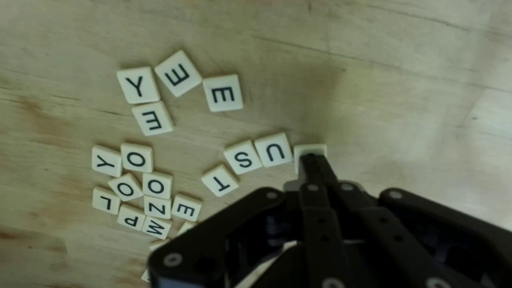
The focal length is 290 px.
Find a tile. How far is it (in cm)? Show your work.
Pixel: (178, 74)
Endpoints: (167, 59), (189, 89)
Size in pixels = √((189 - 167)² + (89 - 59)²) = 37 px
Physical size ≈ 1.9 cm
Depth = focal length × physical size / size in pixels = 290 × 1.9 / 37 = 14.9 cm
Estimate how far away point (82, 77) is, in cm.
16.3
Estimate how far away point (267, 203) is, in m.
0.114
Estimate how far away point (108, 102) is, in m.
0.170
